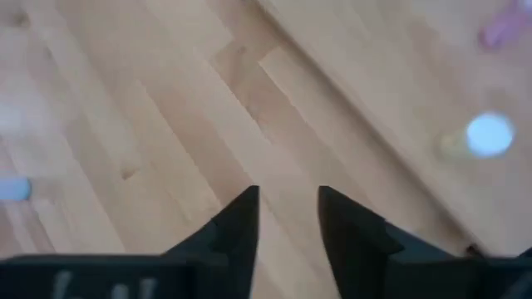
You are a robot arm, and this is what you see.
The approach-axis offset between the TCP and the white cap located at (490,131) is 7.6 centimetres.
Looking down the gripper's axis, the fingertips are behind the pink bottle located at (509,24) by 14.7 centimetres.
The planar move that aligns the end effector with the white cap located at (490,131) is 14.0 centimetres right and 0.4 centimetres up.
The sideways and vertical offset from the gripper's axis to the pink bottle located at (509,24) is 19.0 centimetres right and 7.4 centimetres up.
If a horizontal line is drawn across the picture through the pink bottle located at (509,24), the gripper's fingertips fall below it.
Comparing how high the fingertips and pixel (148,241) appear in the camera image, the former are higher.
